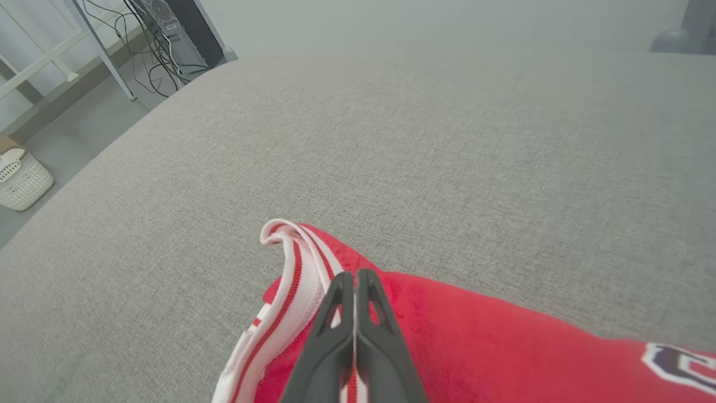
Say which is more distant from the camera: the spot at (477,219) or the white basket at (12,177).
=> white basket at (12,177)
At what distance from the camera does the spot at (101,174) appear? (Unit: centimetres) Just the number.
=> 39.7
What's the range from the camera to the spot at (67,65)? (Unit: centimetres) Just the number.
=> 172.2
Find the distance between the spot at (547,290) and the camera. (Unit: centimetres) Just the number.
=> 14.6
